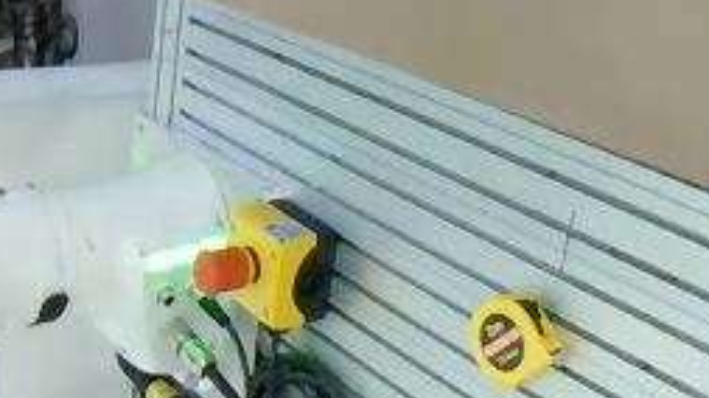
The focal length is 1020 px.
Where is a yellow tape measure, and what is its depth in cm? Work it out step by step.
Position in the image: (514, 340)
Endpoints: (489, 300), (535, 374)
Span in pixels = sqrt((535 - 489)^2 + (374 - 300)^2) = 87 px
Actual span ≈ 5.7 cm
Depth = focal length * actual span / span in pixels = 1020 * 5.7 / 87 = 66.8 cm
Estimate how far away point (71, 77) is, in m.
2.007
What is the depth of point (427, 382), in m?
0.749
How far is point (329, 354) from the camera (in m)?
0.825
